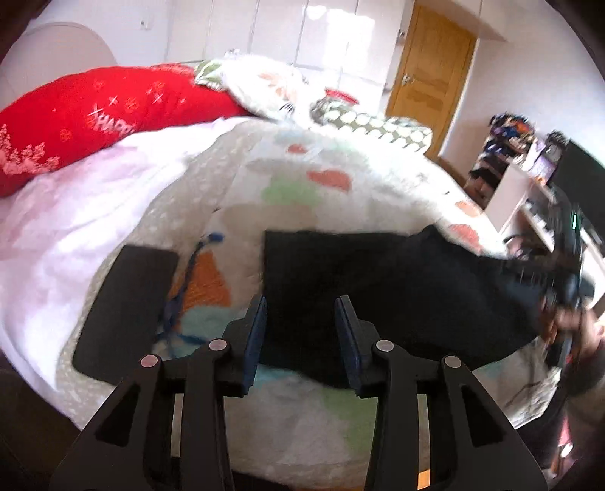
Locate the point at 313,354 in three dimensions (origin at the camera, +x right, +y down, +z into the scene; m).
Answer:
(0.012, 0.091, 0.182)

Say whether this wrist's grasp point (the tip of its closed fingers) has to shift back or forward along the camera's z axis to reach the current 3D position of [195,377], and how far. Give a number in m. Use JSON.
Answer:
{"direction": "back", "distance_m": 0.072}

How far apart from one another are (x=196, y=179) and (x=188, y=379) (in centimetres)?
36.9

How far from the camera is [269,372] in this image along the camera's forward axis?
0.169 metres

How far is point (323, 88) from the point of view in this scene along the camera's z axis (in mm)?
896

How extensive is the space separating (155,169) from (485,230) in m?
0.735

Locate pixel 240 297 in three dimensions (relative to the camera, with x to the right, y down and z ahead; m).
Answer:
(-0.057, 0.048, 0.217)

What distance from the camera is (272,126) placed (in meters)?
0.632

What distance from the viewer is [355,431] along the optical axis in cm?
14.3

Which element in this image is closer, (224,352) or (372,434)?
(224,352)

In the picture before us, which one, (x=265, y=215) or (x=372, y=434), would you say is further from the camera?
(x=265, y=215)

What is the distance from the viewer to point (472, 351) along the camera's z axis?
18.9cm

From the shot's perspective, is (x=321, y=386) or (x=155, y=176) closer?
(x=321, y=386)

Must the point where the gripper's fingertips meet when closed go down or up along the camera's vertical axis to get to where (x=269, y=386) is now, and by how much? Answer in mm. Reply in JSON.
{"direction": "down", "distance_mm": 77}

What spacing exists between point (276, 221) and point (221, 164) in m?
0.197

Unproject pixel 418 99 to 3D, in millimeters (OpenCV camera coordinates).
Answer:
(1543, -1926, 2289)

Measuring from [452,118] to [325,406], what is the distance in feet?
12.075

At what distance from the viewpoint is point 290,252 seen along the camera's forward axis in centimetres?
26.6

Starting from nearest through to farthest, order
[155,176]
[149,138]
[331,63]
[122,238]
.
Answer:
1. [122,238]
2. [155,176]
3. [149,138]
4. [331,63]

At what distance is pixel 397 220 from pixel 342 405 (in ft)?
1.017

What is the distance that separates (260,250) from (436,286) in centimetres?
22.3

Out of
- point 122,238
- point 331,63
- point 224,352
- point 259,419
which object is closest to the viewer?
point 224,352

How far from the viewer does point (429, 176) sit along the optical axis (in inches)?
22.80

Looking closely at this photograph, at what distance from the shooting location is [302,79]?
0.770 meters

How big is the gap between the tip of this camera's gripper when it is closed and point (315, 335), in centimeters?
7.8

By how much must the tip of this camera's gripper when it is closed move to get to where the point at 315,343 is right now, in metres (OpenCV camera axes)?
(0.014, 0.048, 0.058)

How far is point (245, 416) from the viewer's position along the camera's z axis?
5.44 inches
